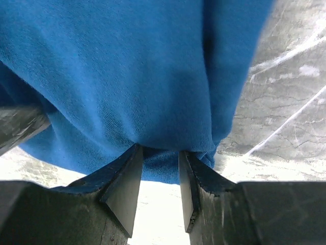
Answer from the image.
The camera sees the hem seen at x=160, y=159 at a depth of 15.1 cm.
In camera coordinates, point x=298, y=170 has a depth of 13.4 cm.
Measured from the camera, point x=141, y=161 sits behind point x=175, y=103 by 3.3 cm.
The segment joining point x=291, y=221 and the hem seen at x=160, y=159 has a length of 12.4 cm.
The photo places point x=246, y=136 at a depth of 13.0 cm.
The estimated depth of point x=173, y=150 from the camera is 13.7 cm.
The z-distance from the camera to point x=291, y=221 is 3.0 cm.
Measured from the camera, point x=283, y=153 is 12.9 cm away.
